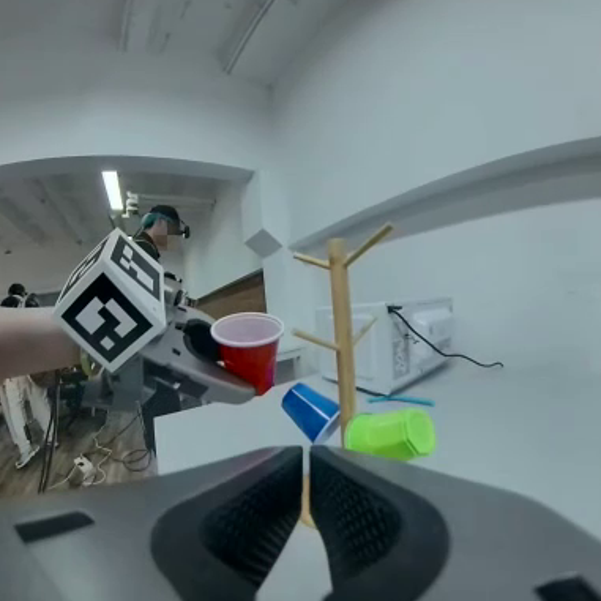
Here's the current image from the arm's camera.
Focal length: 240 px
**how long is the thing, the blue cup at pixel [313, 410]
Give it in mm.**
82

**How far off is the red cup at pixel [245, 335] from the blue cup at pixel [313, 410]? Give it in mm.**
133

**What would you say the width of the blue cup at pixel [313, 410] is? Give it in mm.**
55

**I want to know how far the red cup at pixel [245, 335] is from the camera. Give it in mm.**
262

